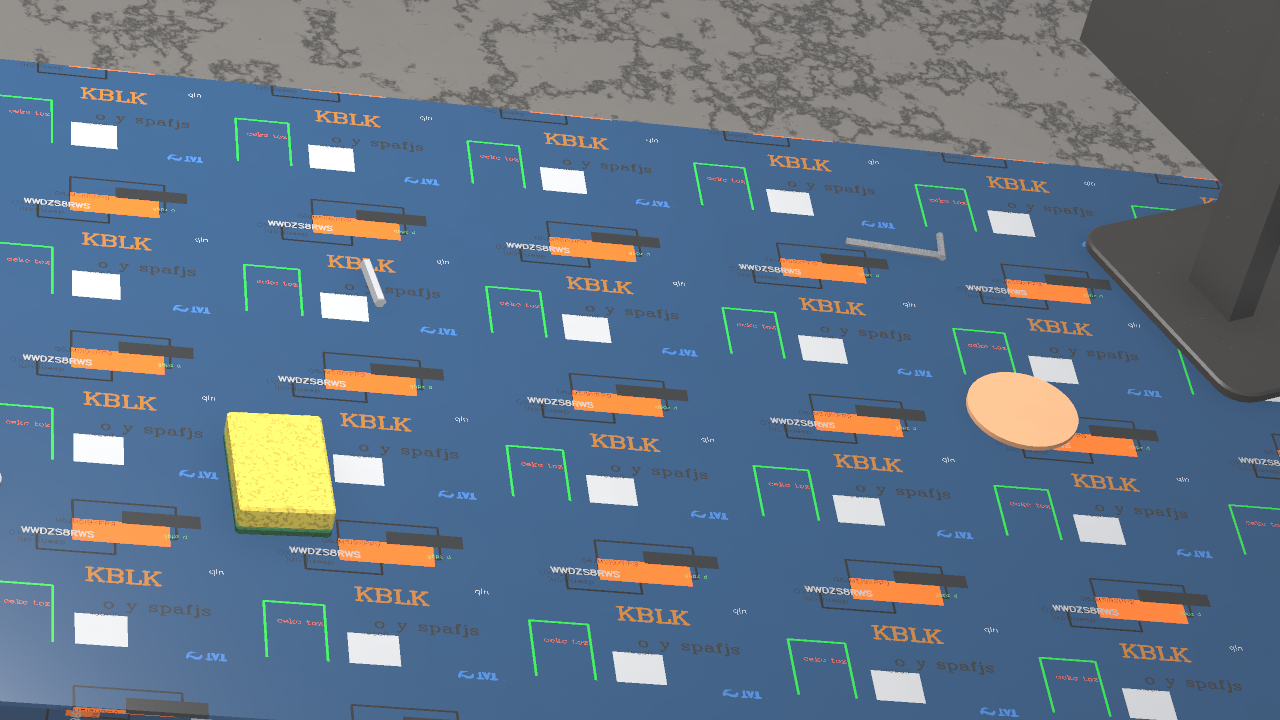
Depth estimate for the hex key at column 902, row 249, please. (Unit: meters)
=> 3.28 m
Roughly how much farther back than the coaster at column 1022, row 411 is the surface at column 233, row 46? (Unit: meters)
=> 1.68 m
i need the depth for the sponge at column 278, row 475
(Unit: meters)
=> 2.89 m
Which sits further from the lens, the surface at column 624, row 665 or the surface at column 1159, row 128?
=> The surface at column 1159, row 128
